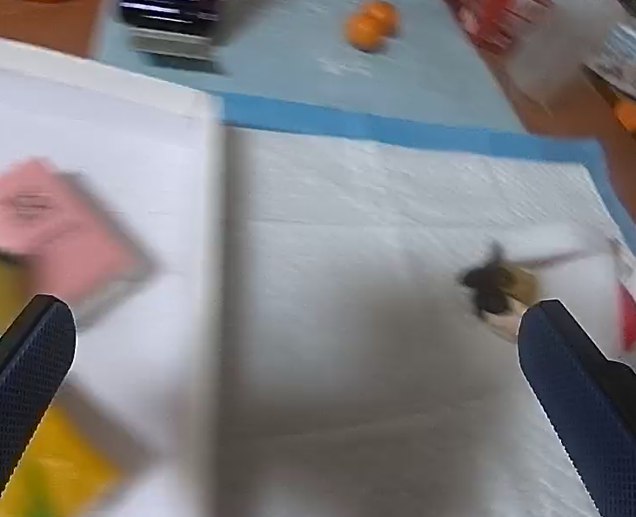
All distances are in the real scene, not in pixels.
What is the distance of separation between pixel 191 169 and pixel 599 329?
24.3cm

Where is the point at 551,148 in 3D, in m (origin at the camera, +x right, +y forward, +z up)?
(0.227, 0.477, 0.099)

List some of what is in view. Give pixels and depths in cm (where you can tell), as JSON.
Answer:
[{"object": "yellow packet", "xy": [43, 470], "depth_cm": 15.4}, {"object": "pink packet", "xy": [51, 231], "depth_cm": 20.2}, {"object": "small dark-haired doll", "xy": [494, 285], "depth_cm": 31.7}, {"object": "white tray", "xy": [214, 199]}]

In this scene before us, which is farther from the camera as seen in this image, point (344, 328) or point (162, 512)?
point (344, 328)

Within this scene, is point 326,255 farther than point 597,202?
No

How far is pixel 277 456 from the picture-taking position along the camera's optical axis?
0.226 meters

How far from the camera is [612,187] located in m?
0.506

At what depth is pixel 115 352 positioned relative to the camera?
217 mm

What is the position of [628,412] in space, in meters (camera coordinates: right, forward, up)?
(0.050, 0.074, -0.027)

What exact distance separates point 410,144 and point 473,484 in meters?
0.249

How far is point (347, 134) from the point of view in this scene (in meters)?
0.370

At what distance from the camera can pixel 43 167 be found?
217mm

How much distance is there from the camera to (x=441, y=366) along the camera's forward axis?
0.950 ft

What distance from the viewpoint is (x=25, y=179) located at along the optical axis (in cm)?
20.9

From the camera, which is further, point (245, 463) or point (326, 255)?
point (326, 255)

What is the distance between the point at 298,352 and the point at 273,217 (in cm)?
8.2

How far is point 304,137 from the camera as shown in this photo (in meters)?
0.351

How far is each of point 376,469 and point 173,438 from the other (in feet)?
0.310
